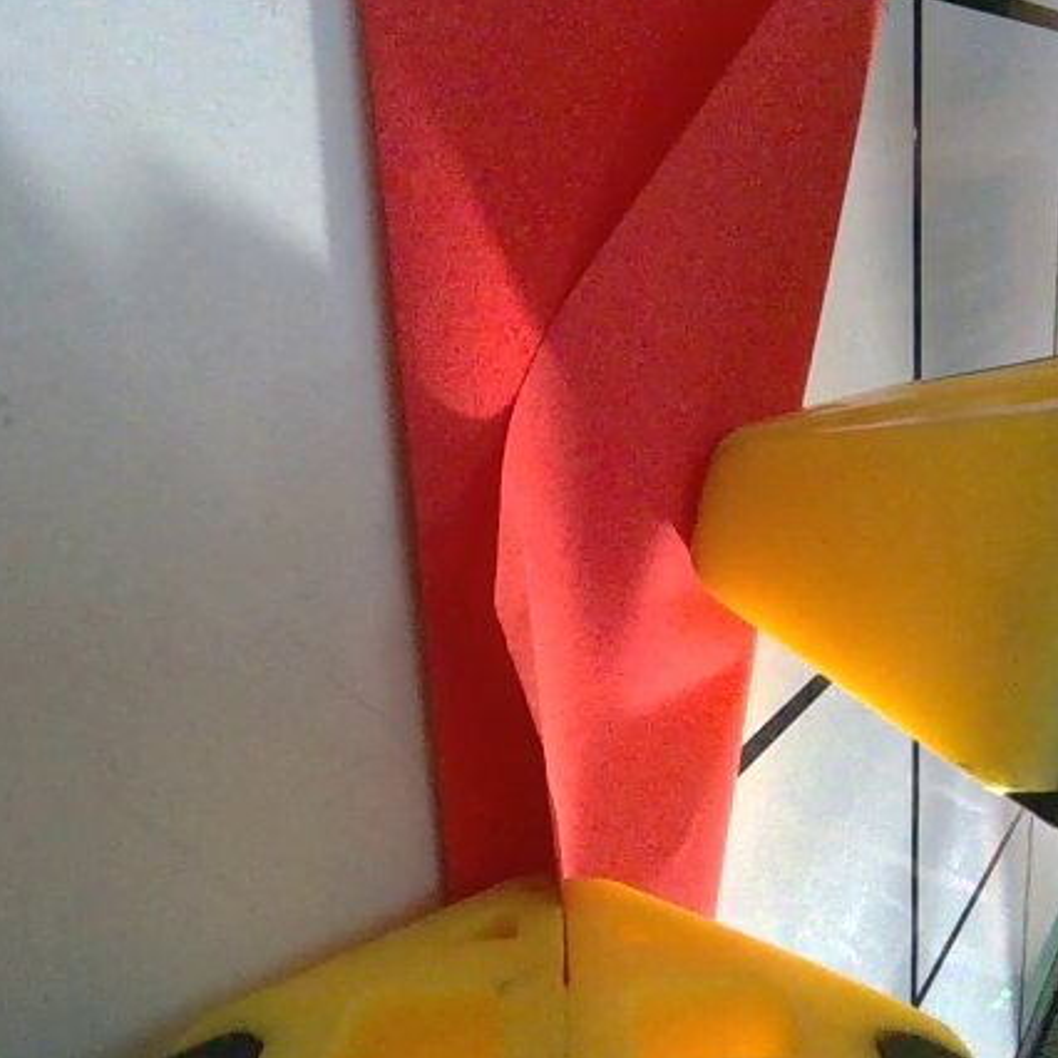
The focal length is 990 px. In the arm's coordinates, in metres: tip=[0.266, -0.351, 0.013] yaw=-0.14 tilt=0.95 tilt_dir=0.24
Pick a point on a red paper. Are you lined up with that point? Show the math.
Red paper: at (619, 147)
Where the gripper would land, going straight down: (505, 907)
Offset right in the picture ≈ 0.010 m
Offset up in the picture ≈ 0.072 m
Picture right, in the arm's axes = (cos(yaw), sin(yaw)) = (cos(-0.14), sin(-0.14)) = (0.990, -0.140)
Picture up, in the arm's axes = (-sin(yaw), cos(yaw)) = (0.140, 0.990)
Move = offset right × picture right + offset up × picture up = 0.010 × (0.990, -0.140) + 0.072 × (0.140, 0.990) = (0.020, 0.070) m
New position = tip + move = (0.266, -0.351) + (0.020, 0.070) = (0.286, -0.281) m
Distance to move = √(0.020² + 0.070²) = 0.073 m
Lined up (within 0.02 m)? 0.073 ≥ 0.02, so no
